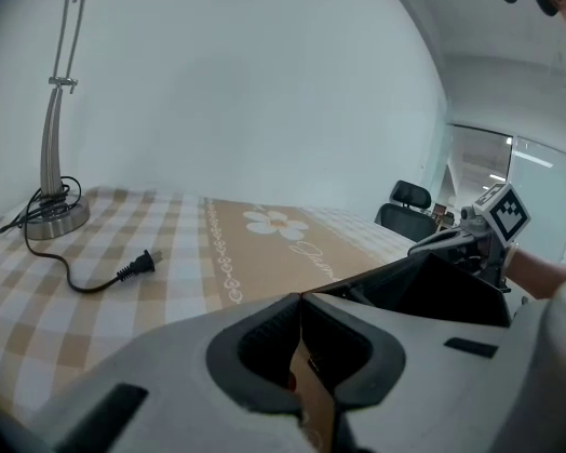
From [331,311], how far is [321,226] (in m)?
0.412

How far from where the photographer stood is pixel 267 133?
46.2 centimetres

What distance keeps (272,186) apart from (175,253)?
395 mm

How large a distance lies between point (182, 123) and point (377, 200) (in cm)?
103.8

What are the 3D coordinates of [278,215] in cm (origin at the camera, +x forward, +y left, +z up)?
(48.2, 1.5, 3.2)

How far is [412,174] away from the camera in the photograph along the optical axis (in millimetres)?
1034

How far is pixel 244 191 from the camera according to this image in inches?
20.30

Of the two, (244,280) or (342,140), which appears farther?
(342,140)

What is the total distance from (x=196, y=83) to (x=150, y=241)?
0.402 metres

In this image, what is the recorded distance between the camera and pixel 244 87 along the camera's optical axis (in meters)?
0.368

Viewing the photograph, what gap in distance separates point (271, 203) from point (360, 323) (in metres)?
0.534

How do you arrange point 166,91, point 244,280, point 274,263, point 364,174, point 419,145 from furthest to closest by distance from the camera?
1. point 419,145
2. point 364,174
3. point 166,91
4. point 274,263
5. point 244,280

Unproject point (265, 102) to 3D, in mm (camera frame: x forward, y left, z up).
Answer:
(413, 61, 372)

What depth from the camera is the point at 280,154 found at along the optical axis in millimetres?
512

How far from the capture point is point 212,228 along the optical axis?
12.60 inches

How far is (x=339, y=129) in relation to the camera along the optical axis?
1.868 feet

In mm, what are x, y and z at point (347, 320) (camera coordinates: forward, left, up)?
(71, -31, -47)

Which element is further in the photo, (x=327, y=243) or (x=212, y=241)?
(x=327, y=243)

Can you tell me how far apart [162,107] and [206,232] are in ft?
1.152

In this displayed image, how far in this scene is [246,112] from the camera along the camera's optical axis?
1.337 feet

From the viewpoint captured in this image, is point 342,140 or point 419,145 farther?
point 419,145

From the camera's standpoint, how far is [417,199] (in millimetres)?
1007

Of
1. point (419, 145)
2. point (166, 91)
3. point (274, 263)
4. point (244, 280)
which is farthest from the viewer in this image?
point (419, 145)
